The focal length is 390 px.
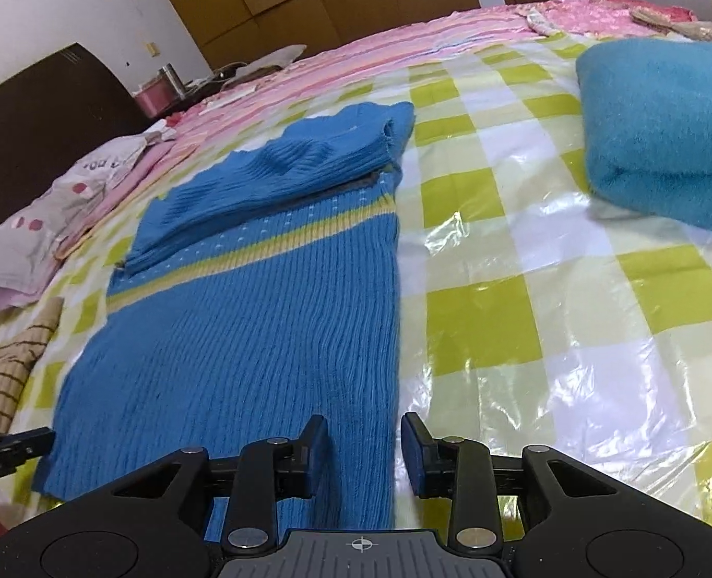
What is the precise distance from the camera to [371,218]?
269mm

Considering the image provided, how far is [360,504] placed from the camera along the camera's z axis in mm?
124

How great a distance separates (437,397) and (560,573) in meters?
0.129

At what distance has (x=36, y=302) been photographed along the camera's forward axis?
1.910 feet

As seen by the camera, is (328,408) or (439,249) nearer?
(328,408)

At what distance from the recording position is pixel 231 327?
249 mm

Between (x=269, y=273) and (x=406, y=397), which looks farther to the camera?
(x=269, y=273)

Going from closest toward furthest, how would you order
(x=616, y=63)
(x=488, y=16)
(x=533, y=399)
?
(x=533, y=399) < (x=616, y=63) < (x=488, y=16)

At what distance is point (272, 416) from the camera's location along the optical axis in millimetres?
183

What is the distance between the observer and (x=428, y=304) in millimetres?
210

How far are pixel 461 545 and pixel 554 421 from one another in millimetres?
110

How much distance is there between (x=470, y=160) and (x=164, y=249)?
0.310 m

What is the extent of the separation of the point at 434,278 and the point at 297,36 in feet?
7.861

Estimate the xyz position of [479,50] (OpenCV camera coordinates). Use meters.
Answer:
(0.201, -0.405, 0.542)

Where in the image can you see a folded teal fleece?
[687, 131]

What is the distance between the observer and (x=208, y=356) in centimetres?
23.3

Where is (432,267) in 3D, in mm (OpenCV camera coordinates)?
(45, -13, 229)

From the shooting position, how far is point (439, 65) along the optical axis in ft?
1.758
